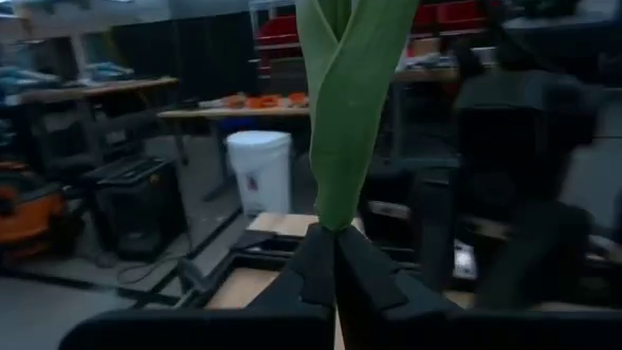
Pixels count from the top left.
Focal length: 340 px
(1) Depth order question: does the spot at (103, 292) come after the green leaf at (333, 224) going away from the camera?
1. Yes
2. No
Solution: 1. Yes
